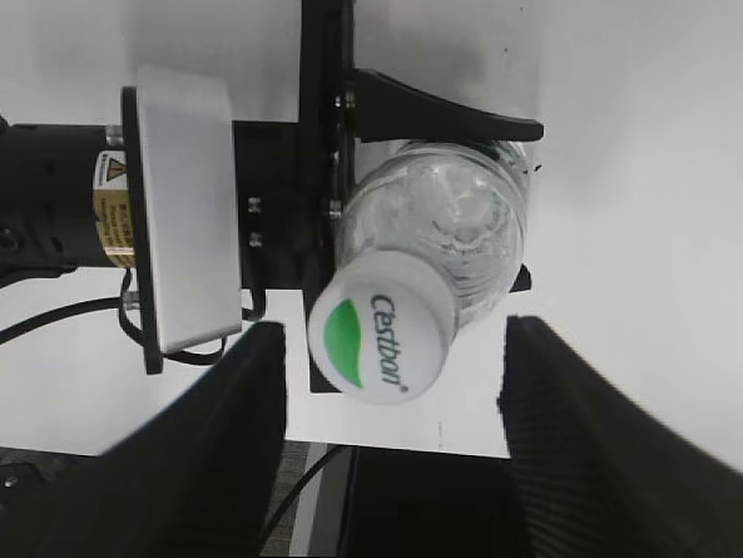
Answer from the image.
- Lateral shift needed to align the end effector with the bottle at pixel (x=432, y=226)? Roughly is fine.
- 12 millimetres to the right
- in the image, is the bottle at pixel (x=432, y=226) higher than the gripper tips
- yes
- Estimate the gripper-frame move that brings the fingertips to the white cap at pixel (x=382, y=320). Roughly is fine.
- 3 millimetres to the left, then 3 millimetres up, then 11 millimetres forward
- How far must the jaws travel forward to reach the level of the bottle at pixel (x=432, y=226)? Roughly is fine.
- 67 millimetres
